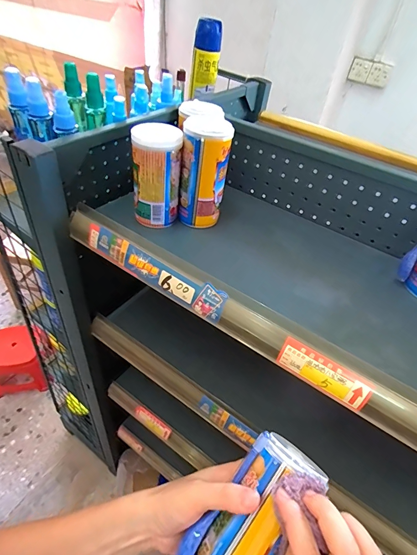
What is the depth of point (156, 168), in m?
0.431
